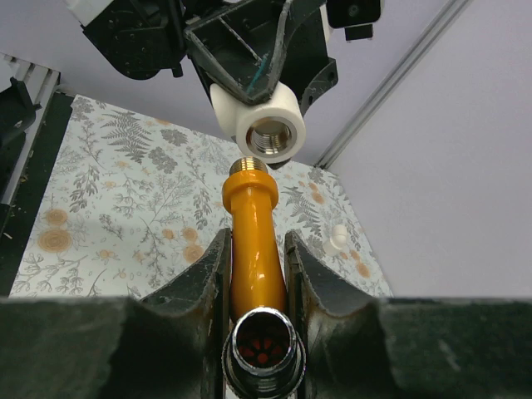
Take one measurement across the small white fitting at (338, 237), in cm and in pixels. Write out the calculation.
Real span ≈ 7.1 cm
Edges: (328, 255), (345, 227)
Apparent span = √((345 - 328)² + (255 - 227)²) = 33 px
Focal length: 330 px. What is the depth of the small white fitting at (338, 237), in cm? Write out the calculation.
Depth = focal length · real span / apparent span = 330 · 7.1 / 33 = 71.0 cm
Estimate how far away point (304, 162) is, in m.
1.028
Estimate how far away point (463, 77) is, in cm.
69.2
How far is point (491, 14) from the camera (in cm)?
66.5
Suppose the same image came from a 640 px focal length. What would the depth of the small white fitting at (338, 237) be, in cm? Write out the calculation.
Depth = focal length · real span / apparent span = 640 · 7.1 / 33 = 137.7 cm
